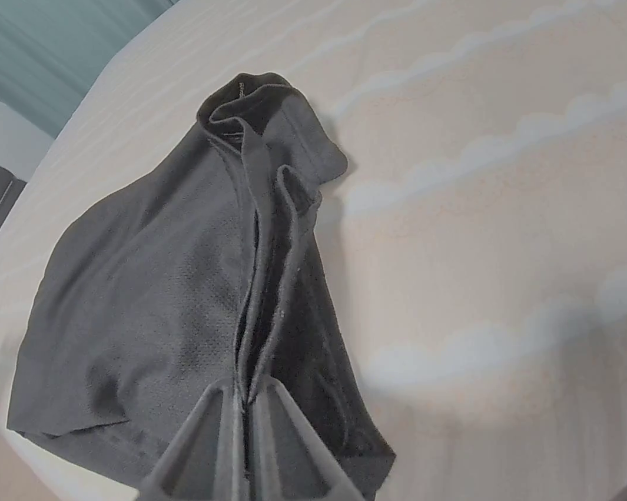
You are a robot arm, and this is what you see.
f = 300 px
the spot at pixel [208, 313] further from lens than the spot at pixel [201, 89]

nope

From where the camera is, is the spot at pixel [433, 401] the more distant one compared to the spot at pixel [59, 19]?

nope

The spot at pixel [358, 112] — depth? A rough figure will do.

17 cm

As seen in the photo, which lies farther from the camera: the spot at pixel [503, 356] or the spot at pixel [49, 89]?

the spot at pixel [49, 89]

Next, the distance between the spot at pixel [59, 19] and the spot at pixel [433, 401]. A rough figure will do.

222 cm

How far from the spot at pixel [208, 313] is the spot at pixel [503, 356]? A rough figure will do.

11 cm

